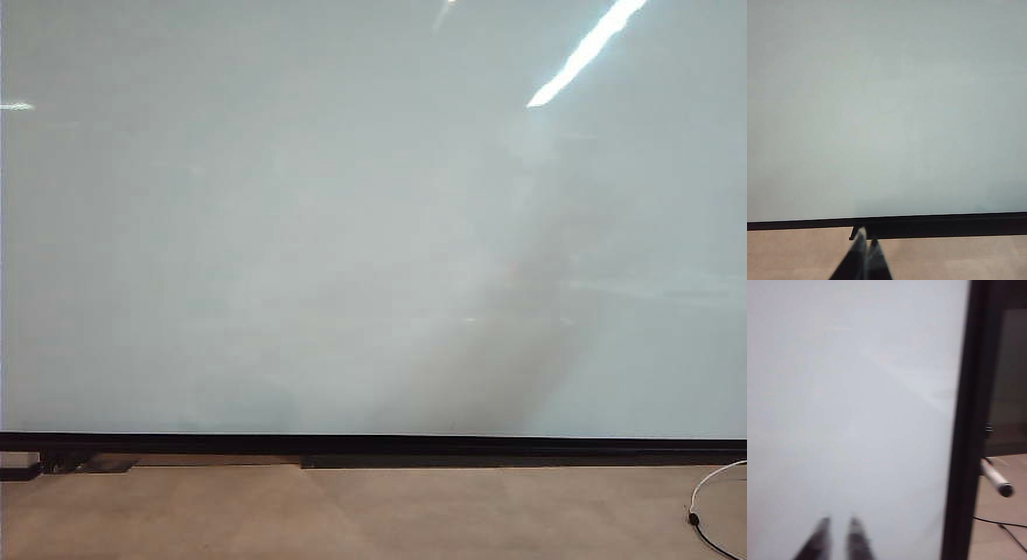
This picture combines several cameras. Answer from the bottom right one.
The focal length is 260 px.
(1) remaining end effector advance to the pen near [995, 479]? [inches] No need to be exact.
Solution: 7 inches.
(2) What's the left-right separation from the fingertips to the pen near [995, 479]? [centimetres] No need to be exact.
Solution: Right 16 centimetres.
